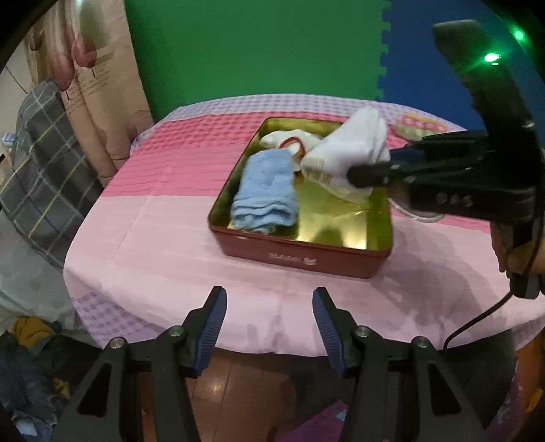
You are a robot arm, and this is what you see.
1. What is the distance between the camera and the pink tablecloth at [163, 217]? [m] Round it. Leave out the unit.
0.27
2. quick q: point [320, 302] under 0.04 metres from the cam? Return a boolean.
false
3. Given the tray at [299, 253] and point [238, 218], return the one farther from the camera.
point [238, 218]
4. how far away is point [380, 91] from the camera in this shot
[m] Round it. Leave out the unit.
0.43
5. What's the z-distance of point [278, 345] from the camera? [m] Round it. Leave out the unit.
0.17
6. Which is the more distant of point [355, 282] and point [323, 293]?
point [355, 282]
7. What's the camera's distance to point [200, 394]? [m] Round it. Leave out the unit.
0.55
